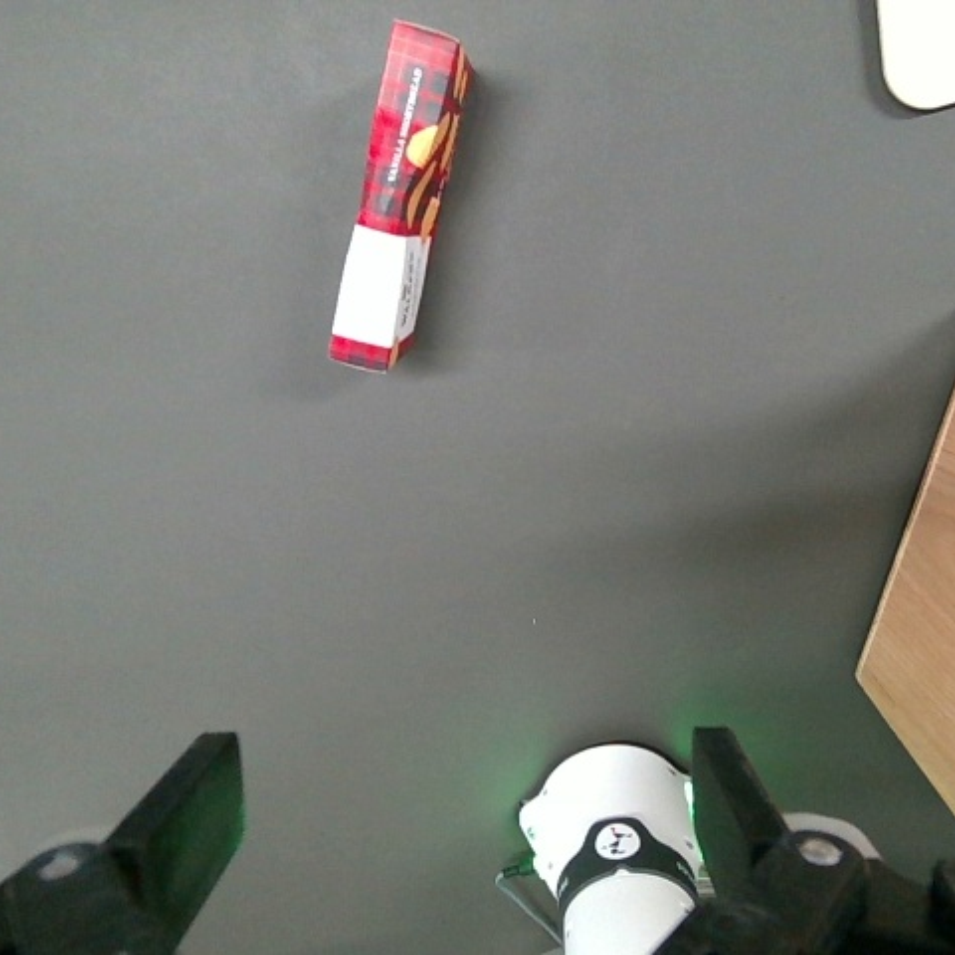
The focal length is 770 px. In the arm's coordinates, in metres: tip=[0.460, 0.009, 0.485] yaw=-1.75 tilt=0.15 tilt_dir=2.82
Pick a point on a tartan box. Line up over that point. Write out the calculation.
Tartan box: pixel (426, 78)
Going straight down, the gripper lands at: (512, 366)
Offset right in the picture: about -0.049 m
Offset up in the picture: about 0.192 m
Picture right, in the arm's axes = (cos(yaw), sin(yaw)) = (cos(-1.75), sin(-1.75)) = (-0.178, -0.984)
Picture up, in the arm's axes = (-sin(yaw), cos(yaw)) = (0.984, -0.178)
Move = offset right * picture right + offset up * picture up = -0.049 * (-0.178, -0.984) + 0.192 * (0.984, -0.178) = (0.198, 0.014) m
Target = tip + move = (0.460, 0.009) + (0.198, 0.014) = (0.658, 0.023) m
Distance to move = sqrt(0.198^2 + 0.014^2) = 0.198 m
Already lined up (within 0.02 m)? 0.198 >= 0.02, so no
